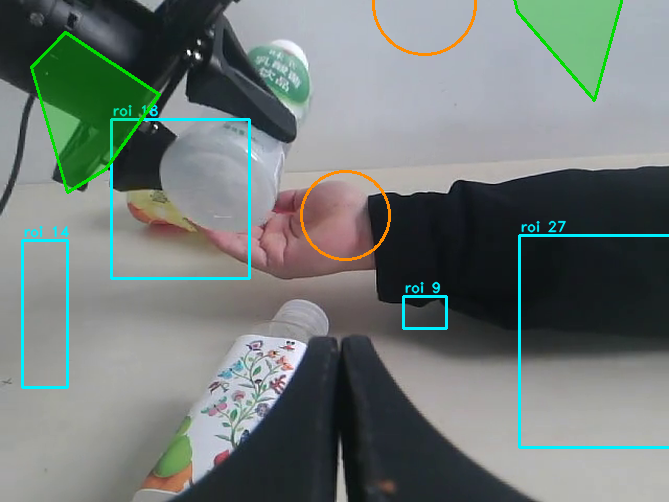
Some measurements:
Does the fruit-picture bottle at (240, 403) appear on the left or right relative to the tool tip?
Left.
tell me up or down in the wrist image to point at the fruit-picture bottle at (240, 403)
Down.
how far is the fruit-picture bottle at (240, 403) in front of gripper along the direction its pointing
13.0 centimetres.
